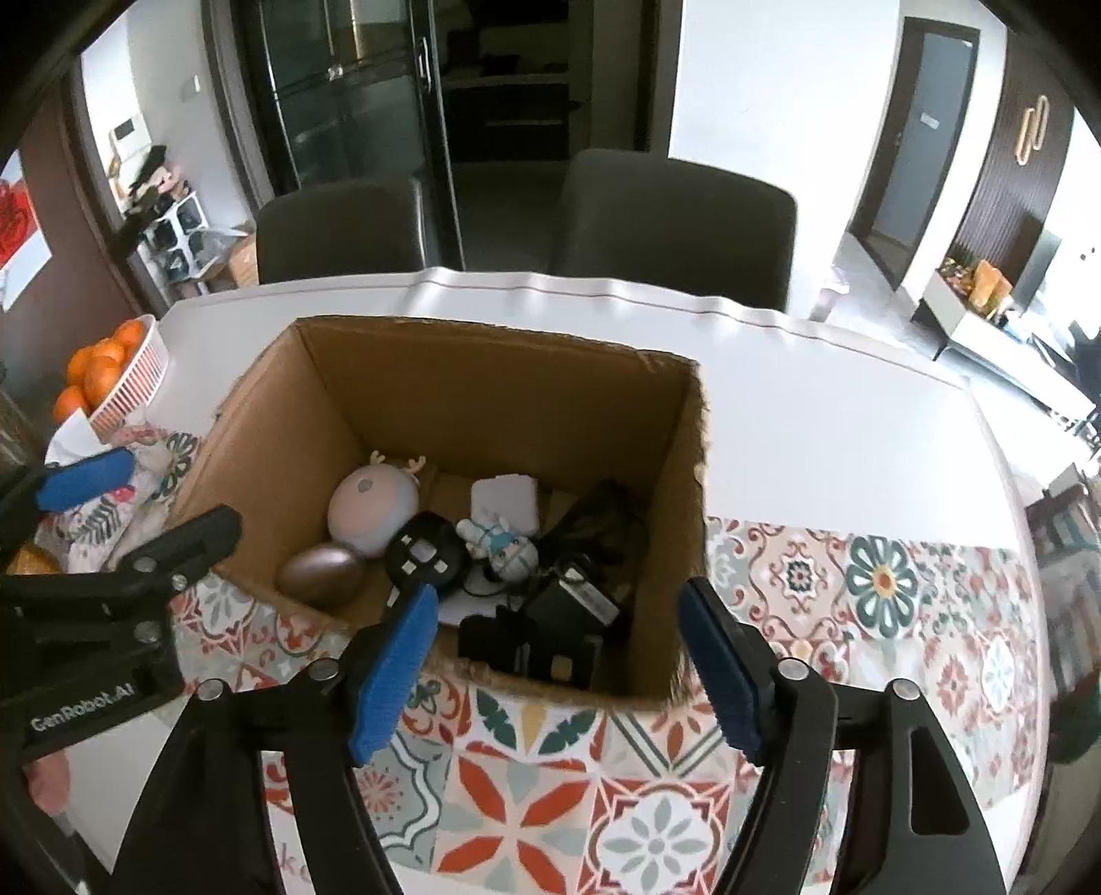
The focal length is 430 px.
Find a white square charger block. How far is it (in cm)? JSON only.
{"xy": [506, 502], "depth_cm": 27.9}
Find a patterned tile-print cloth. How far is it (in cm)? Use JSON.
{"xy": [522, 791], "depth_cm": 21.1}
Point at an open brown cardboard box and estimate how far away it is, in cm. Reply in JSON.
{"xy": [481, 385], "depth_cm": 23.0}
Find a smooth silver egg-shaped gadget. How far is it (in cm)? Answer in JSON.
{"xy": [323, 573], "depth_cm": 22.9}
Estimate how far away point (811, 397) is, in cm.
38.1
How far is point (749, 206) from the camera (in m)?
0.496
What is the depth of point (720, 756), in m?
0.217
